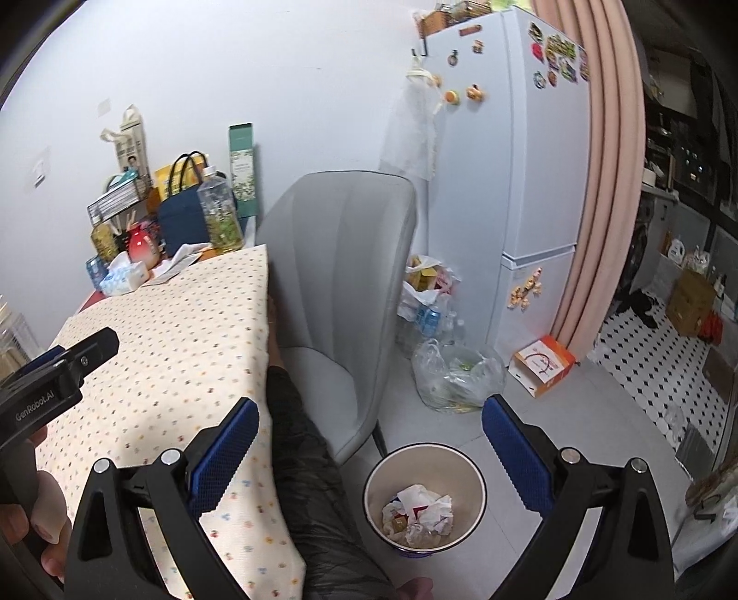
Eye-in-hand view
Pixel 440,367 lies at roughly 1.011 meters from the camera.
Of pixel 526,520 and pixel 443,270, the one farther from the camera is pixel 443,270.
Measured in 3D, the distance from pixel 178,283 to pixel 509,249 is 0.955 meters.
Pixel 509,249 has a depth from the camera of 0.830 meters.
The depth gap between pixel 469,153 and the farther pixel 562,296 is 0.271 meters.
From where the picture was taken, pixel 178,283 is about 0.545 meters away.
